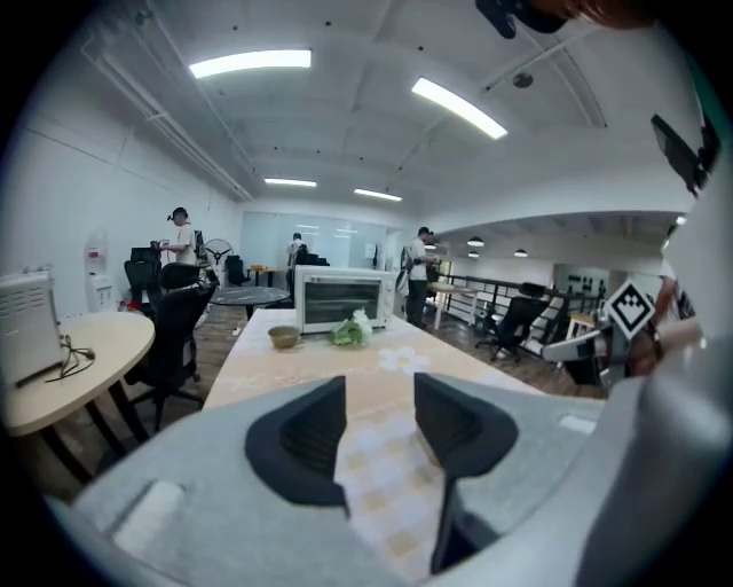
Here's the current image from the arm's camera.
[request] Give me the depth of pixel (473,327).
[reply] 320 cm
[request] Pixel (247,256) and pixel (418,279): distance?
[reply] 461 cm
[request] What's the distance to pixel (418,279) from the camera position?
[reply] 291 cm
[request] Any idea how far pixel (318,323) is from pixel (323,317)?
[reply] 3 cm
